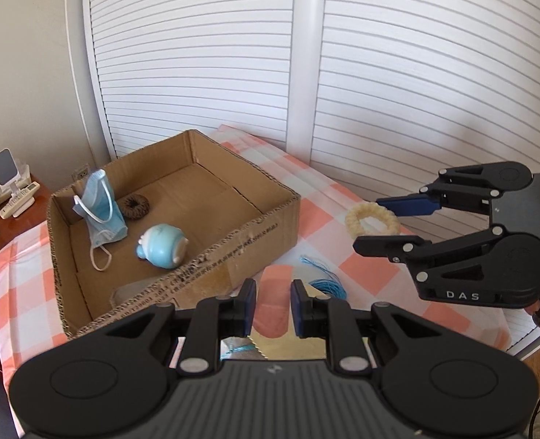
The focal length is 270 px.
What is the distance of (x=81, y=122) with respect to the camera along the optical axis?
75.1 cm

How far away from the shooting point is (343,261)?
0.303 meters

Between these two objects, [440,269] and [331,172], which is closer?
[440,269]

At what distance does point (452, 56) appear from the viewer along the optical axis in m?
0.266

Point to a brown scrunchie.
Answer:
(133, 207)

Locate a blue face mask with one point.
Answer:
[102, 210]

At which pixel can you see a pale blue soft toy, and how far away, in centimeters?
(162, 246), 25.1 centimeters

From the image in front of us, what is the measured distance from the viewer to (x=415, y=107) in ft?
1.130

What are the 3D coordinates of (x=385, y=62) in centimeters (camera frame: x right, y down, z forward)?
(16.9, -23.2, 32.6)

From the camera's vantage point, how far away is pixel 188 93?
576mm

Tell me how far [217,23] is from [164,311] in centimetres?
54.8

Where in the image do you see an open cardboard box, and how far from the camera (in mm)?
(241, 231), 228 mm

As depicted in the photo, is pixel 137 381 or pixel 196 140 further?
pixel 196 140

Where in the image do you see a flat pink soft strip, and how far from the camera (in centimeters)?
(275, 290), 13.9 centimeters

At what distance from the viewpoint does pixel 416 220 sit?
0.461 m

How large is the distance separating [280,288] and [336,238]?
0.672 feet

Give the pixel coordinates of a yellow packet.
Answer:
(314,341)

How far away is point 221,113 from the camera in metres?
0.569

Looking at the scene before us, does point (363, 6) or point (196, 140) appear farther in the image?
point (196, 140)

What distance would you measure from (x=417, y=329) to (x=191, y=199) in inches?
13.38

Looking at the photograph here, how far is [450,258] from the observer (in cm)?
13.6

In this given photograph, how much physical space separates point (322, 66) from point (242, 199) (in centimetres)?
24.8

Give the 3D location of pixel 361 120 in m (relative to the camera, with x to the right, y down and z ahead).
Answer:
(0.148, -0.161, 0.403)
